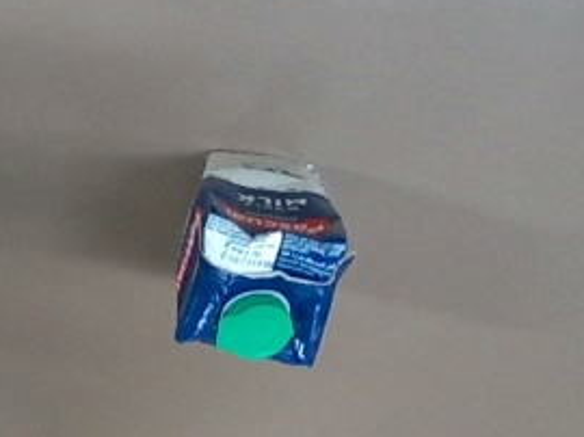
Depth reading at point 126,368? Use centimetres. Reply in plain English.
Roughly 60.0 cm.
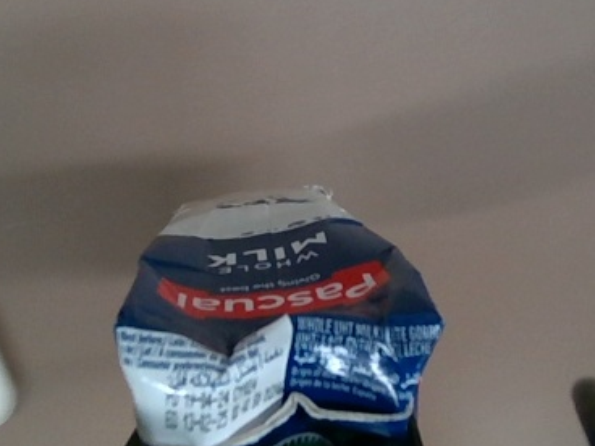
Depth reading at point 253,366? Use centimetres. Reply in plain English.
Roughly 12.9 cm.
